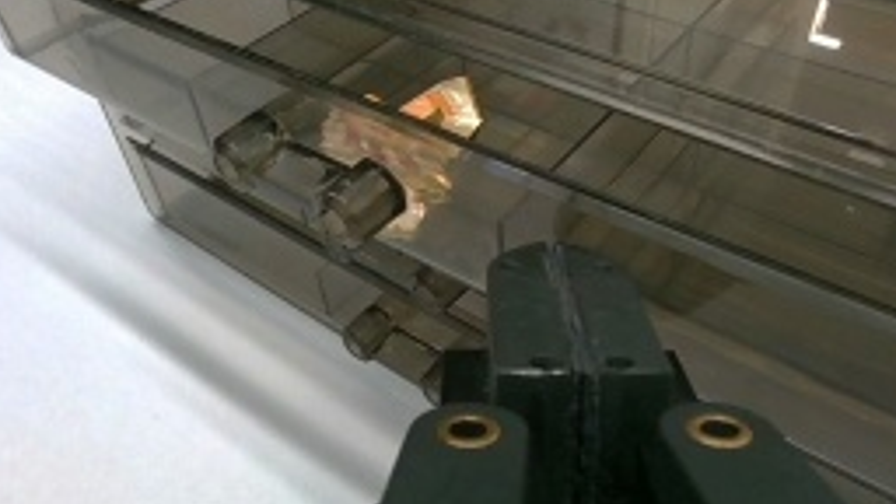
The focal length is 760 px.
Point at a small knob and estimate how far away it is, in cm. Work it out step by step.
Pixel: (330, 190)
Opposite edges: (325, 175), (379, 229)
Apparent size = √((379 - 325)² + (229 - 175)²) = 76 px
True size ≈ 1.2 cm
Depth = focal length × true size / apparent size = 760 × 1.2 / 76 = 12.0 cm
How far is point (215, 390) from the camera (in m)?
0.20
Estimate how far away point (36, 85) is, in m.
0.31
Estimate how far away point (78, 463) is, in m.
0.19
